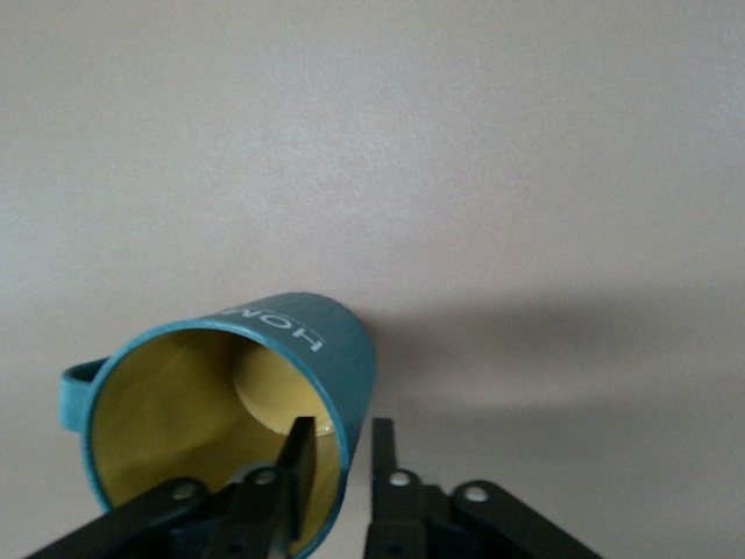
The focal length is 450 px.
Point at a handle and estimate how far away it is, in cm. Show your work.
Pixel: (78, 377)
Opposite edges: (63, 426), (86, 363)
Size in pixels = √((86 − 63)² + (426 − 363)²) = 67 px
Physical size ≈ 2.5 cm
Depth = focal length × physical size ÷ size in pixels = 450 × 2.5 ÷ 67 = 16.8 cm
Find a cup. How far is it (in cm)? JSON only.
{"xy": [200, 398], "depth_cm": 19.4}
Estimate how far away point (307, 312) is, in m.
0.18
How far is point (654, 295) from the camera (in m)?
0.20
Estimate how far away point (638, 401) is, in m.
0.21
